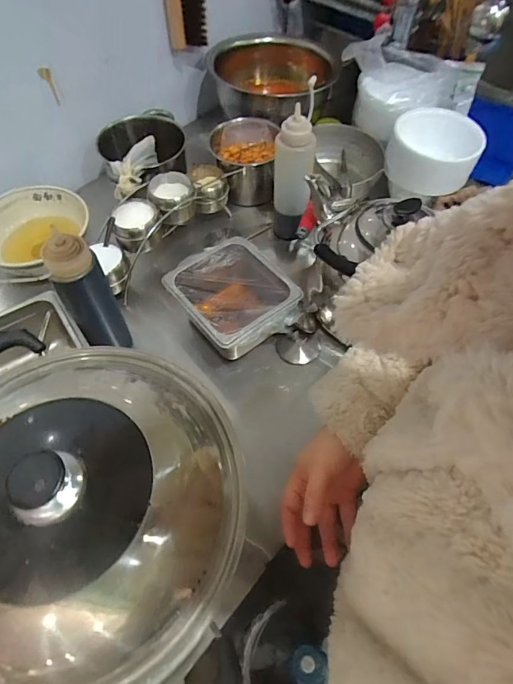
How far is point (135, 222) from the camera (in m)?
0.694
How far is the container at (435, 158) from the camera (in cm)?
80.4
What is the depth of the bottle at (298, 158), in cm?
74.3
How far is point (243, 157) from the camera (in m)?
0.807
